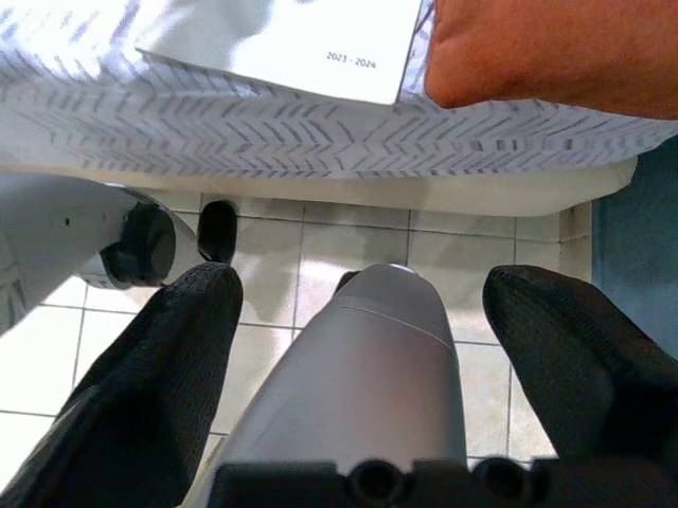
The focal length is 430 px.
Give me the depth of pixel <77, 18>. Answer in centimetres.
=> ~31 cm
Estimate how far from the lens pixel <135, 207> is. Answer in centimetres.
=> ~37 cm
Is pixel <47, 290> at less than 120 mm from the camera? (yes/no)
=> no
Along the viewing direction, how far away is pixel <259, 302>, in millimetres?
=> ~706 mm
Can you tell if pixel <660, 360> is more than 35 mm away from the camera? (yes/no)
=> yes
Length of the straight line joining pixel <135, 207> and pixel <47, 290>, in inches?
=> ~5 in
